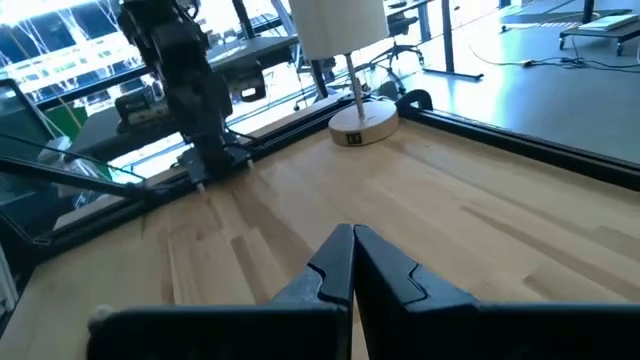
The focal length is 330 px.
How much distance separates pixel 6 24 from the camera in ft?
8.044

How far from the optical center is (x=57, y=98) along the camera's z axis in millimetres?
2719

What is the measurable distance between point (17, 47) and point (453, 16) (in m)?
3.891

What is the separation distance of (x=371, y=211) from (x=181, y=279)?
27.1 cm

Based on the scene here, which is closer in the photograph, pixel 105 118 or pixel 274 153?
pixel 274 153

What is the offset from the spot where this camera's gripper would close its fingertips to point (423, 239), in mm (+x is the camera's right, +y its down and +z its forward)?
(101, 50, 265)

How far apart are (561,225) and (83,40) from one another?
11.582ft

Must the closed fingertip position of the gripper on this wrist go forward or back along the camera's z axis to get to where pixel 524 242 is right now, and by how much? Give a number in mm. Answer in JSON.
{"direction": "forward", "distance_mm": 223}

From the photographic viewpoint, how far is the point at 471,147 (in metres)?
0.508

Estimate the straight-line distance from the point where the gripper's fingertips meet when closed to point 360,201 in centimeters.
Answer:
36.2

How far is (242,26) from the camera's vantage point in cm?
147.5

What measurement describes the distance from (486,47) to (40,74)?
4296 millimetres

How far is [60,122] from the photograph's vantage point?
238.5cm

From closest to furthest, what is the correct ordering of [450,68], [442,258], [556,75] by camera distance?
[442,258]
[556,75]
[450,68]

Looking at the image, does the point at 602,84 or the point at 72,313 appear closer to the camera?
the point at 72,313

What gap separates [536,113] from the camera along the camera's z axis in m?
2.256

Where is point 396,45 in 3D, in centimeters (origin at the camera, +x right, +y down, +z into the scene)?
(80.3, -155.9, 374.5)

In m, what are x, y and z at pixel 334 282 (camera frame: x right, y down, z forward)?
(0.002, 0.021, 0.066)

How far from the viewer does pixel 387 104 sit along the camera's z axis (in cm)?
66.7

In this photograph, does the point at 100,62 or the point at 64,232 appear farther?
the point at 100,62

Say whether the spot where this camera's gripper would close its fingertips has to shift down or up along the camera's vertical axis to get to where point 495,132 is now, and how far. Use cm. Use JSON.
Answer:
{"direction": "up", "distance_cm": 9.2}

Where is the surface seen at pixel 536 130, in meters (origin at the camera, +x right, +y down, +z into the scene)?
(1.349, -0.320, 2.074)

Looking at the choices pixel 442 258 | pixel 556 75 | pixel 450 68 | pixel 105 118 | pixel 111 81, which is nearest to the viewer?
pixel 442 258

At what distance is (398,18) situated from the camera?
11.574 ft

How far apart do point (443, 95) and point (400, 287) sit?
10.333 feet

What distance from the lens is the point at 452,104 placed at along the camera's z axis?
2.720 m

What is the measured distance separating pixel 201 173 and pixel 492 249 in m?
0.535
